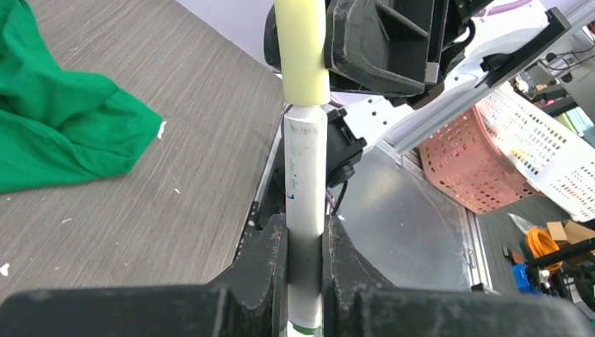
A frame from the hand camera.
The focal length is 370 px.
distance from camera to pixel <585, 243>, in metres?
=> I'd estimate 2.888 meters.
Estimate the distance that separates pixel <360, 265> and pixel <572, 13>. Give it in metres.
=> About 0.723 meters.
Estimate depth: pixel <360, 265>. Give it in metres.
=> The depth is 0.092 meters.
